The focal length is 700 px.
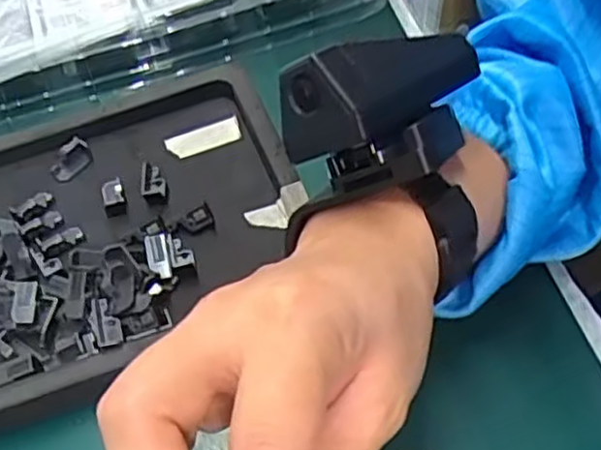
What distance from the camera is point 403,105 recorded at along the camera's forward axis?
0.751ft

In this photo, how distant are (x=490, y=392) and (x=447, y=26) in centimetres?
21.2

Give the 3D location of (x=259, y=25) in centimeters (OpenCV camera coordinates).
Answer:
(-2.5, -10.8, 41.6)

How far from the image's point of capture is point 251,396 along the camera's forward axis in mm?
154

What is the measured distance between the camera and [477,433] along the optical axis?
278 millimetres

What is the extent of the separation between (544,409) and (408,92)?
0.139 meters

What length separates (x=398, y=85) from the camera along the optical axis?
0.231 m

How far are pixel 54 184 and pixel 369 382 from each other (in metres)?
0.228

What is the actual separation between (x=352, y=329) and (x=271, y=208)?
17.0 cm

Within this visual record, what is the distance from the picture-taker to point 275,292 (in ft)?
0.564

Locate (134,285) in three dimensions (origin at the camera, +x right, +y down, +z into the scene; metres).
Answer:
(-0.074, 0.027, 0.303)

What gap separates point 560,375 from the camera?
290mm

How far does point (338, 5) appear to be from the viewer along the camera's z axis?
0.429 meters

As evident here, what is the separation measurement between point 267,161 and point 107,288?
0.106 metres

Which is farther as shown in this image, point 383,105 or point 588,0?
point 588,0

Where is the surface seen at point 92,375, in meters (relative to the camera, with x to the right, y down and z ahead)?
(-0.086, 0.062, 0.275)

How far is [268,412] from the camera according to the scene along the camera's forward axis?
0.488ft

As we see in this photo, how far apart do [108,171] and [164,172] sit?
0.032 meters

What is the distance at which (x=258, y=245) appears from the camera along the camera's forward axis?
1.104 feet
